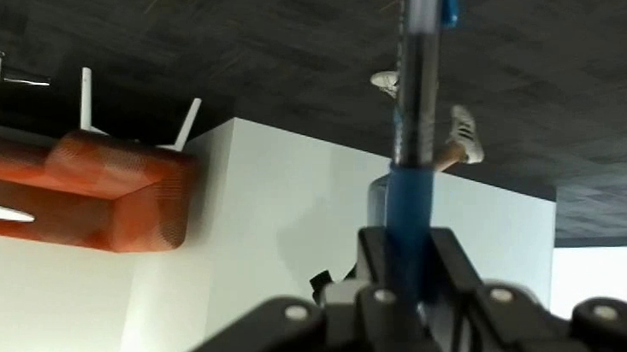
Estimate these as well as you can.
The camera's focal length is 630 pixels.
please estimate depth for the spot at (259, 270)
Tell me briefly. It's about 3.82 m away.
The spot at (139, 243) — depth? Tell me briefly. The camera is 4.24 m from the spot at (139, 243).
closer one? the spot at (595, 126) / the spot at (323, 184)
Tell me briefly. The spot at (595, 126) is closer to the camera.
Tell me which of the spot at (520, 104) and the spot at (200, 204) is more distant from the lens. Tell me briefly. The more distant is the spot at (200, 204).
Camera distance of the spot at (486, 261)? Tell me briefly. Somewhere near 4.82 m.
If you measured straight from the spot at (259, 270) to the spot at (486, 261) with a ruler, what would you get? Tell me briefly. The distance is about 1.93 m.
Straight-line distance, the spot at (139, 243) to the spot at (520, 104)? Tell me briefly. I get 2.59 m.
